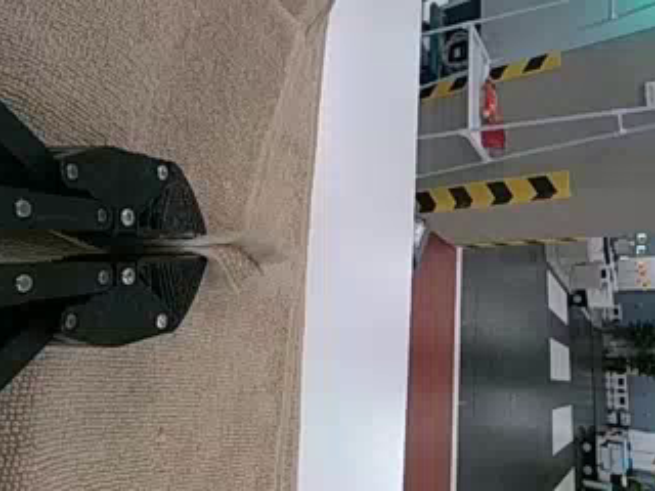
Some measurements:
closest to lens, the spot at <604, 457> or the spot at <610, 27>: The spot at <610, 27>.
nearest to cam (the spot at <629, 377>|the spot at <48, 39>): The spot at <48, 39>.
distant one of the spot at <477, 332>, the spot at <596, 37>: The spot at <477, 332>.
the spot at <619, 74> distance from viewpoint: 1.84 m.
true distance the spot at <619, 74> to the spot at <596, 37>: 0.23 m.
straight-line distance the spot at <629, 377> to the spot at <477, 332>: 10.20 m.
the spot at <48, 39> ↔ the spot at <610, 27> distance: 2.37 m.
